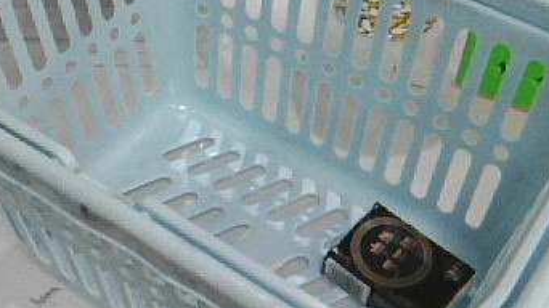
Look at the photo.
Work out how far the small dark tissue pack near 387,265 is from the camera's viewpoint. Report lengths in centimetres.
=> 45.6 centimetres from the camera.
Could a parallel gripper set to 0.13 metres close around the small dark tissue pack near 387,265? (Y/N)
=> Y
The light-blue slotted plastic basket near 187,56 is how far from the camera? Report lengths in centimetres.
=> I'd say 53.3 centimetres.
